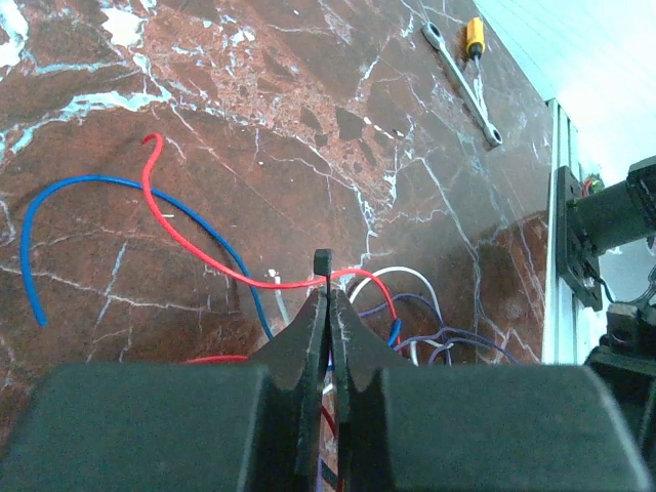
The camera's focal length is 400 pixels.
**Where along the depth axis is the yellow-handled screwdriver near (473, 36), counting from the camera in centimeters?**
44.3 cm from the camera.

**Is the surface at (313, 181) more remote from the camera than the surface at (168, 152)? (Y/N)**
Y

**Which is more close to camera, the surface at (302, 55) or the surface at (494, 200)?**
Looks like the surface at (302, 55).

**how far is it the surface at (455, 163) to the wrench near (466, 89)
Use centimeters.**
I get 10.9 cm.

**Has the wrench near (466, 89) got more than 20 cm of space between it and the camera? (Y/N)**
Y

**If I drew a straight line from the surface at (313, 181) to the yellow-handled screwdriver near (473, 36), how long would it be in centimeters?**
That's roughly 35.3 cm.

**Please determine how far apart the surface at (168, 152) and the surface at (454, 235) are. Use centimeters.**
Best guess: 19.5 cm.

